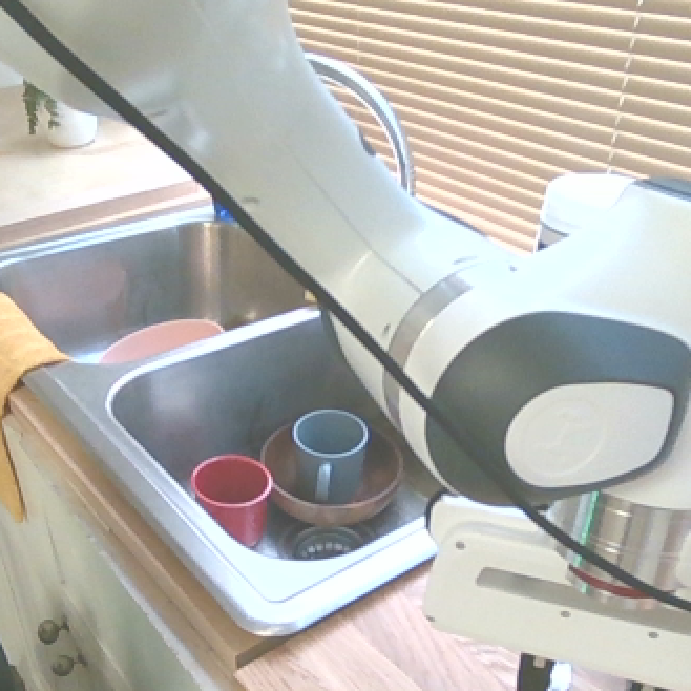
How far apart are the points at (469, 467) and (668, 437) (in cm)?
8.1
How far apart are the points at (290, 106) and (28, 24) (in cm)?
14.3
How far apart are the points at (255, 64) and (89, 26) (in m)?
0.09
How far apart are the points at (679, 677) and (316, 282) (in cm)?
27.6
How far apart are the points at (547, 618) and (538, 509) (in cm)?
6.1
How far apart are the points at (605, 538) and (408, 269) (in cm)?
15.4
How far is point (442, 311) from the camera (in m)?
0.33
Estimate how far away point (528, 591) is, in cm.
44.5
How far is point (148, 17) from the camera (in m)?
0.22
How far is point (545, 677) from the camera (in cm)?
47.2
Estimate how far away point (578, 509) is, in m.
0.39
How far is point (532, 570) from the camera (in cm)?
43.6
